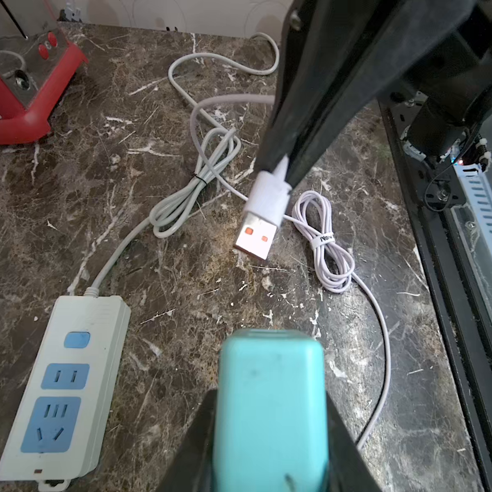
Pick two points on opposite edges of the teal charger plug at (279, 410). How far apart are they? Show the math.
Real size ≈ 2.6 cm
Edge pixels: (216, 410), (326, 410)
Size in the image = 326 − 216 = 110 px
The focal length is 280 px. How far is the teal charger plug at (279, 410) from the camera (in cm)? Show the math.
Depth = focal length × real size ÷ size in the image = 280 × 2.6 ÷ 110 = 6.6 cm
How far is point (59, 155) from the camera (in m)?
0.363
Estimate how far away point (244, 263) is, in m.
0.316
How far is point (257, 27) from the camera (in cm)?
55.6
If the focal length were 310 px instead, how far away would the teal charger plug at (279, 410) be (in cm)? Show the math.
Depth = focal length × real size ÷ size in the image = 310 × 2.6 ÷ 110 = 7.3 cm
